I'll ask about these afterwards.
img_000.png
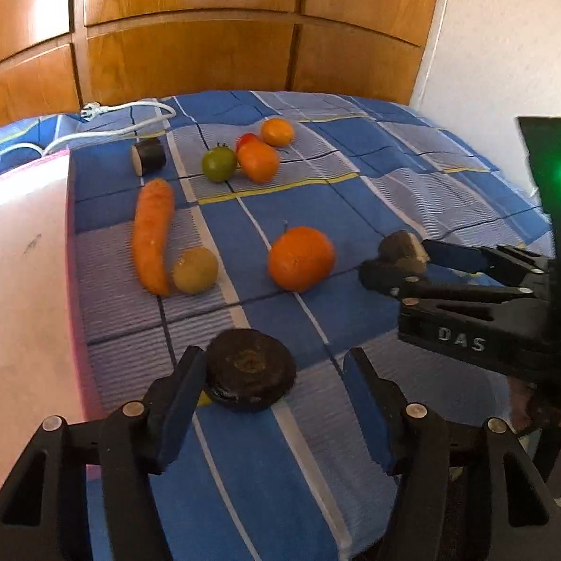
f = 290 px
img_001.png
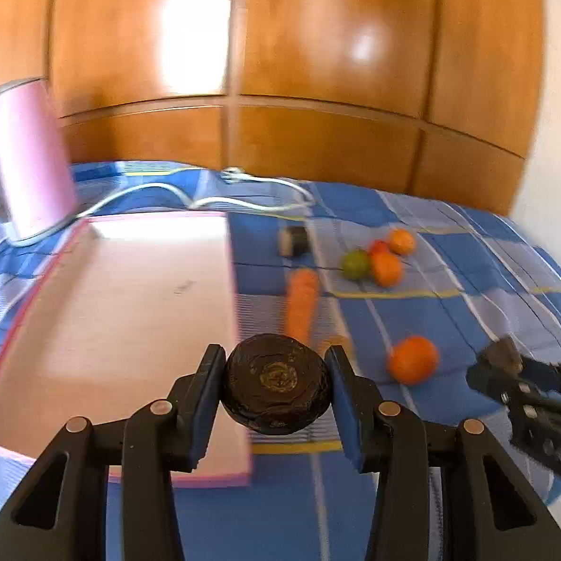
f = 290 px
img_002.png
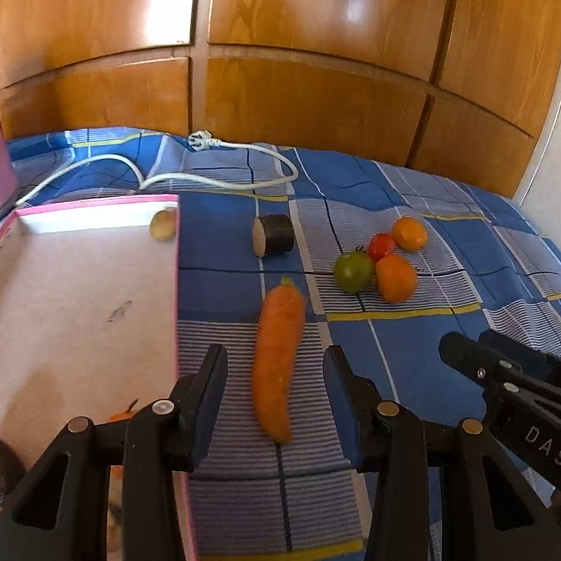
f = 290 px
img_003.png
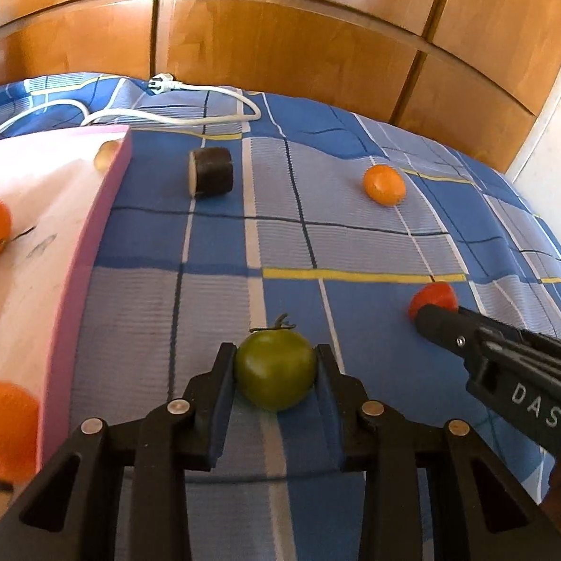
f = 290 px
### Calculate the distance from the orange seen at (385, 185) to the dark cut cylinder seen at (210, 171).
I get 14.2 centimeters.

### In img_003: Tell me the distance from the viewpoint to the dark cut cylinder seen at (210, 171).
Looks like 17.7 centimeters.

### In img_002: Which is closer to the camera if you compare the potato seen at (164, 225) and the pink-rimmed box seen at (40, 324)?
It's the pink-rimmed box.

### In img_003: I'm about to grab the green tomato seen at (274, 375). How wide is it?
3.4 centimeters

